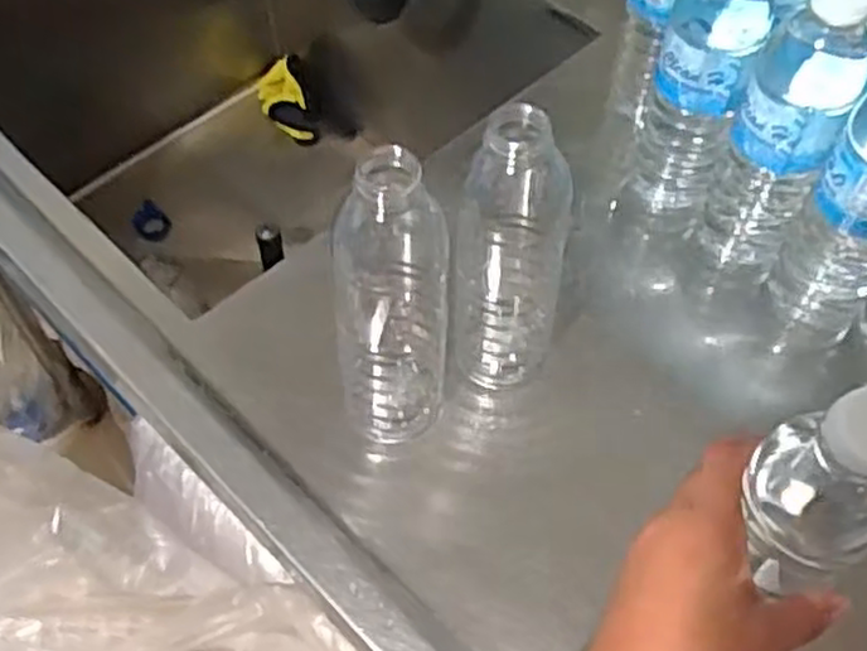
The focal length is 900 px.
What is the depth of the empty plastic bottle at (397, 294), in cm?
48.9
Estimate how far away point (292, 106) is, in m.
1.170
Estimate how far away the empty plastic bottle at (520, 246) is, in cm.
49.8
